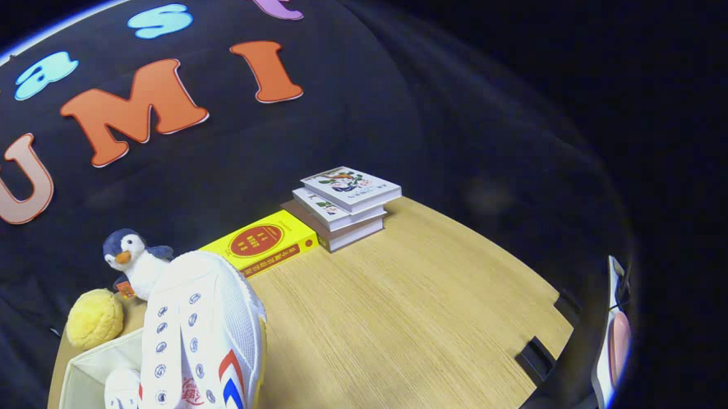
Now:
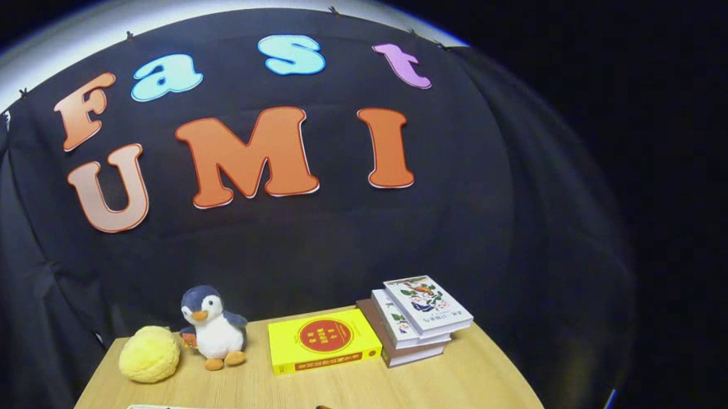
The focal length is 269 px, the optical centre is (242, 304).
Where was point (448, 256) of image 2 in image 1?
[361, 147]
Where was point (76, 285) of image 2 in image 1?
[14, 285]
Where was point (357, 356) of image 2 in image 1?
[294, 249]
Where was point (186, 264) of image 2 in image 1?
[103, 224]
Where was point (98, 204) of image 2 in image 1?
[7, 200]
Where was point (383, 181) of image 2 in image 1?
[271, 96]
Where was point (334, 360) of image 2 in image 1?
[272, 259]
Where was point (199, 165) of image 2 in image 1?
[88, 131]
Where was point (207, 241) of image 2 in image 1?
[115, 195]
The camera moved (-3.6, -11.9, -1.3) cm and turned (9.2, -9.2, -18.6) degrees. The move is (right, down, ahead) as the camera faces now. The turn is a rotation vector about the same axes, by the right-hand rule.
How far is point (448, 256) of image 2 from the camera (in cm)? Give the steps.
In image 1: (361, 147)
Lens distortion: too large to triangulate
Estimated depth: about 70.2 cm
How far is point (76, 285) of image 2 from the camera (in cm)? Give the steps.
In image 1: (14, 285)
Lens distortion: too large to triangulate
Estimated depth: about 93.9 cm
